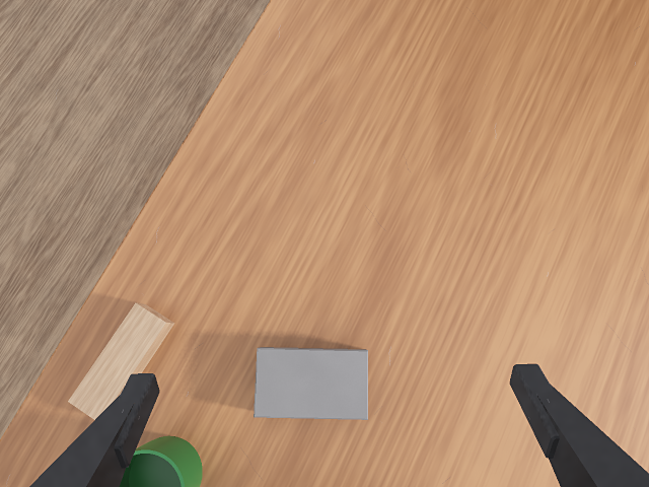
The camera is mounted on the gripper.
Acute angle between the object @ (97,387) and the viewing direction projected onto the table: 32°
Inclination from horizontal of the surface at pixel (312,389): 0°
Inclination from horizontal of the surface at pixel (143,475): 0°
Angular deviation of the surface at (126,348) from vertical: 90°
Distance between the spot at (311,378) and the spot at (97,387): 14.0cm
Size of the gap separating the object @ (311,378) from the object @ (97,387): 6.4cm
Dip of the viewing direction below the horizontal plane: 79°
